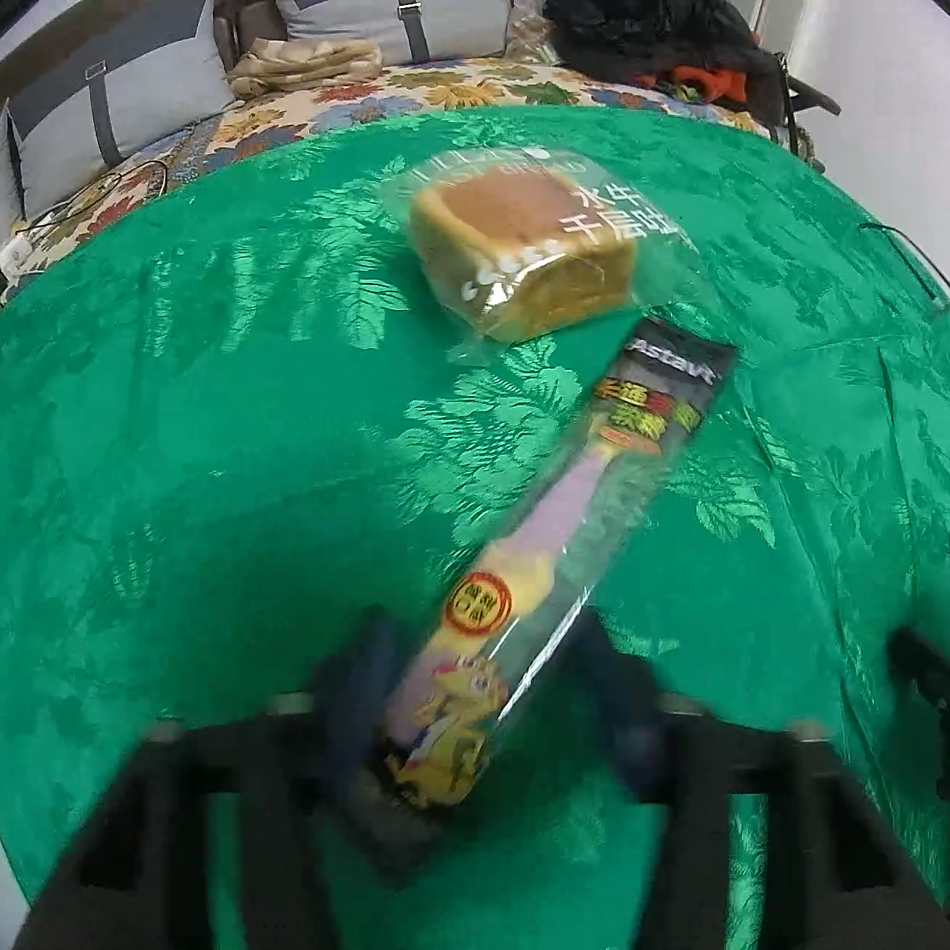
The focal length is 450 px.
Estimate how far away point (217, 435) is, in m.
0.148
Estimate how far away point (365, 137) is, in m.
0.260
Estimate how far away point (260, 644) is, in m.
0.120
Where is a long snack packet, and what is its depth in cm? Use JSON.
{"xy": [511, 608], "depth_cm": 11.3}
